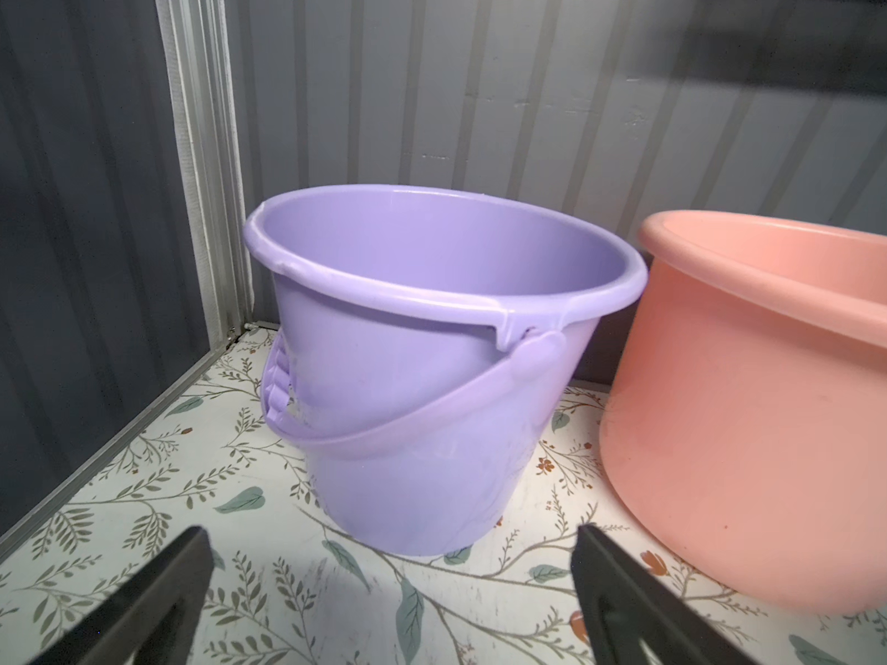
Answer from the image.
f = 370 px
Operator: Left/right offset of the purple bucket at 422,369 with respect to the end effector, in cm?
Robot: right by 1.3
Operator: The gripper tips — how far from the pink bucket at 765,413, in cm?
Robot: 19.7
Operator: Is the purple bucket at 422,369 still farther away than 10 centimeters along the line the tool tip is pointing?
Robot: No.
Operator: Along the hand's up/down axis, how far is the purple bucket at 422,369 from the gripper's pointing line, in cm?
Robot: up by 1.1
